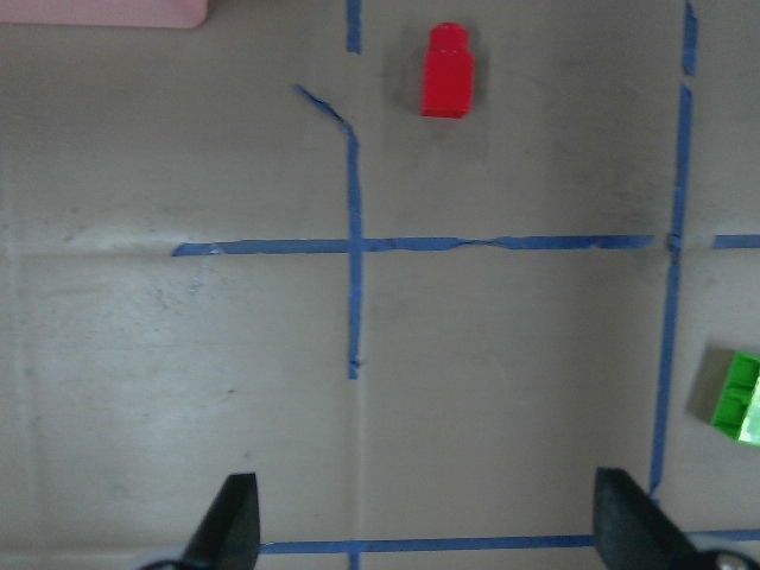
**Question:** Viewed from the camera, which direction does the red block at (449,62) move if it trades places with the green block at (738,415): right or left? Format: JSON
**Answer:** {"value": "right"}

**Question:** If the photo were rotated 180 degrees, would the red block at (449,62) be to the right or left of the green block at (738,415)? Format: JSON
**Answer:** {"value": "right"}

